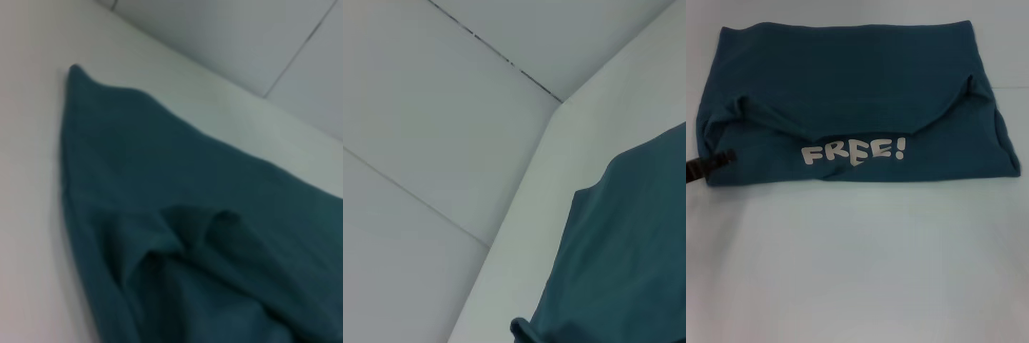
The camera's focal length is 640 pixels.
From the camera, how far is the point at (628, 40)?
I'd say 1162 mm.

Next: the point at (551, 118) or the point at (382, 294), which is closer to the camera?
That's the point at (382, 294).

Along the viewing direction, how far away is the point at (397, 212)?
Around 1058 mm.

how far between the point at (549, 169) and the point at (435, 122)
About 233 mm, straight-line.

The point at (435, 122) — depth?
Around 1168 mm.

The point at (397, 212) is how far from the point at (444, 260)?
Around 113 mm, point to point.

